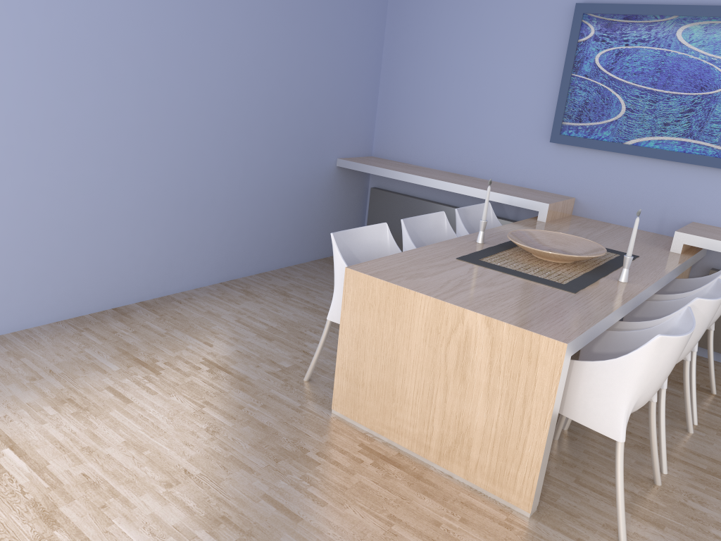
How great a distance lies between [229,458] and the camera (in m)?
2.51

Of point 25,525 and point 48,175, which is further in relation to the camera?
point 48,175

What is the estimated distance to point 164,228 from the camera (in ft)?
13.0

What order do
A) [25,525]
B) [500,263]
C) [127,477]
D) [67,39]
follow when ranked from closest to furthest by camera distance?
[25,525]
[127,477]
[500,263]
[67,39]

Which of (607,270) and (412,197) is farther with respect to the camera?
(412,197)

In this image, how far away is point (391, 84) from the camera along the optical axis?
204 inches

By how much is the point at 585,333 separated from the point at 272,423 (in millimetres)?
1392

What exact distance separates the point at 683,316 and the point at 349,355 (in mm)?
1368

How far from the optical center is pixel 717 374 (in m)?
3.80

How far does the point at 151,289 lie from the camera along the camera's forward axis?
13.2ft

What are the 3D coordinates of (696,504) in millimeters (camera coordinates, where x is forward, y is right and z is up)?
(2536, 1363, -948)

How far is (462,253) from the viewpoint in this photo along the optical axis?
3.11 meters

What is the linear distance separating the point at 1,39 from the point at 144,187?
3.55ft

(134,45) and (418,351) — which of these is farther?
(134,45)

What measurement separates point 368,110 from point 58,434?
3597 mm

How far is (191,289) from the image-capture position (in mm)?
4275

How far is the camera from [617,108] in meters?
4.04

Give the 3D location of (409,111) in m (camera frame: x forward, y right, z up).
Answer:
(5.12, 0.40, 1.30)

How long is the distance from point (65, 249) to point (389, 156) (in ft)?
9.08

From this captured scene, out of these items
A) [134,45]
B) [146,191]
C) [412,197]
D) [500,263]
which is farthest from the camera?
[412,197]

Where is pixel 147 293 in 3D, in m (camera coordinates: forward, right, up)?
(4.00, -1.36, -0.15)

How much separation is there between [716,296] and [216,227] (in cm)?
302

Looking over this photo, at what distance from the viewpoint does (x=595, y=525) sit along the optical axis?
7.71ft
